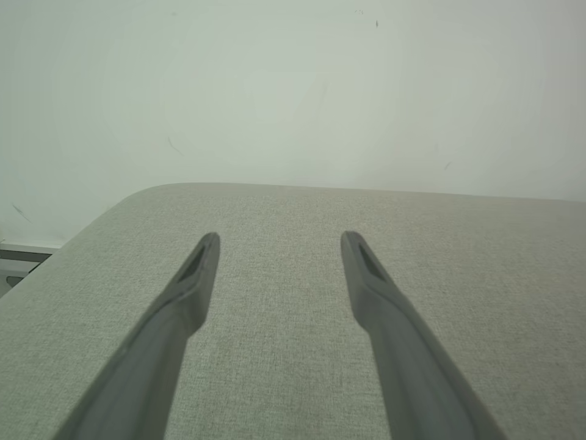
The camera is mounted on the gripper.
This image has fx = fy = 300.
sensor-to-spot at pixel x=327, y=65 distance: 56.3 cm
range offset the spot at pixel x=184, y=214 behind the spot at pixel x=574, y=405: 21.5 cm
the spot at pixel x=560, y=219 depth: 40.2 cm
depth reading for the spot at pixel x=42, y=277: 29.5 cm
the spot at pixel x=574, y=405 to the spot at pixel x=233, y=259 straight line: 28.4 cm
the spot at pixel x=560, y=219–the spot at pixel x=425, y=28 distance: 37.9 cm
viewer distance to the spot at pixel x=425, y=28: 53.1 cm
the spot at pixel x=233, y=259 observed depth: 30.3 cm
